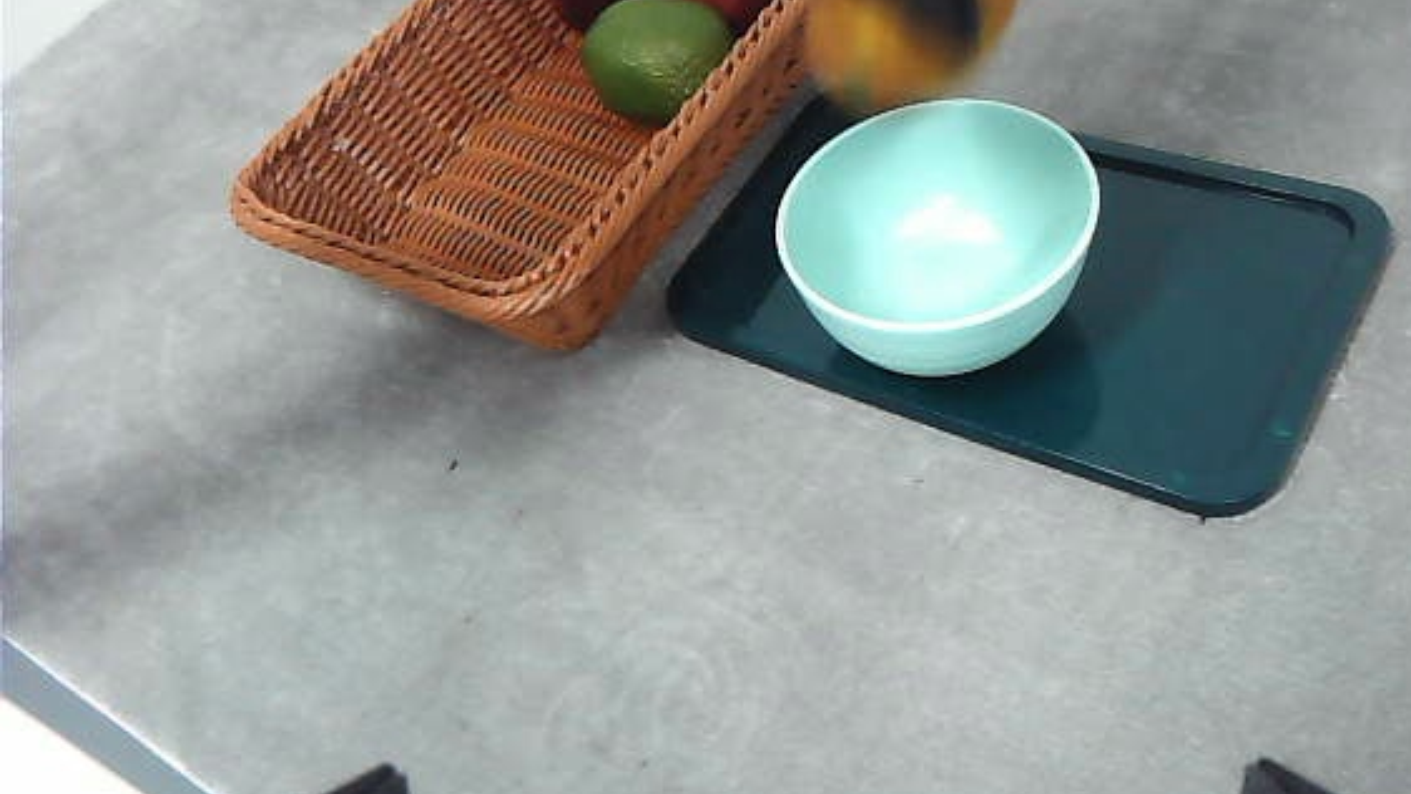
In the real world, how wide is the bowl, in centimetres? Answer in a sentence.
I'd put it at 11.9 centimetres.
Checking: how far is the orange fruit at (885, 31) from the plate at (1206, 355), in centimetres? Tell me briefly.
Somewhere around 18.8 centimetres.
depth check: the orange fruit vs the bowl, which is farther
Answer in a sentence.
It would be the bowl.
